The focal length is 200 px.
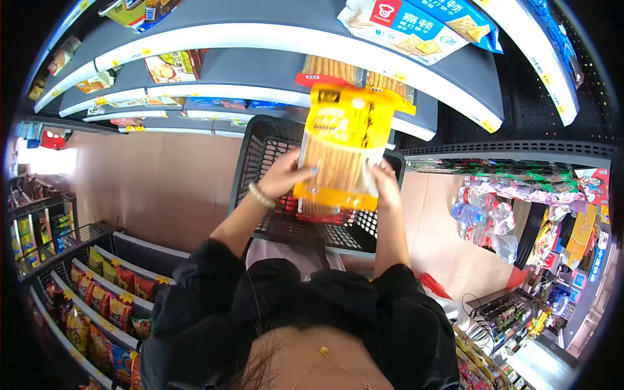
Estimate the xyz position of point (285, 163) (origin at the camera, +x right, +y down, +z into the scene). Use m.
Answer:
(-0.059, -0.065, 0.370)

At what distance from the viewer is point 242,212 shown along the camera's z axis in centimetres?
33.8

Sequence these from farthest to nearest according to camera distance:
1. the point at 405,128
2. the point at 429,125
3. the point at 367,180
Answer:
1. the point at 405,128
2. the point at 429,125
3. the point at 367,180

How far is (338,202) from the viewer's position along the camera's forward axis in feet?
1.255

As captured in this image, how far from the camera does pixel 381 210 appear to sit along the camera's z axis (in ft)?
1.351

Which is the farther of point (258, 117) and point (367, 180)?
point (258, 117)

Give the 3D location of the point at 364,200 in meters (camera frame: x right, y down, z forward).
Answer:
(0.093, 0.005, 0.389)

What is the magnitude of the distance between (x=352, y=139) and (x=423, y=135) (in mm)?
355

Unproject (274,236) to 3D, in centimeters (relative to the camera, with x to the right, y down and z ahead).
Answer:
(-12.8, 11.2, 58.2)

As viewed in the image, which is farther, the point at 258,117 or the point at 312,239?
the point at 312,239

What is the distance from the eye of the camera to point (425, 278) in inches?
59.77

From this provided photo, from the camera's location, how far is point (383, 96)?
36.8 centimetres

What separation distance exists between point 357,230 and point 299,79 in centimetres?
64.7

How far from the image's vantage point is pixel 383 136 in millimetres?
374

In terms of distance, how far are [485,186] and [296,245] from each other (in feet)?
2.588

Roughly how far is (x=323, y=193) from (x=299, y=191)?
4.7cm

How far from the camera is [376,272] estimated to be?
1.355ft

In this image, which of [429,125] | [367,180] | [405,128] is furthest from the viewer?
[405,128]

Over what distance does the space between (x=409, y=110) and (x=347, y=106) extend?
232mm

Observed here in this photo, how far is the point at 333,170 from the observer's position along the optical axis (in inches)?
14.67

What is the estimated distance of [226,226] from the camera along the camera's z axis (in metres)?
0.331

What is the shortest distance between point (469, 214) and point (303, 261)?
5.310ft
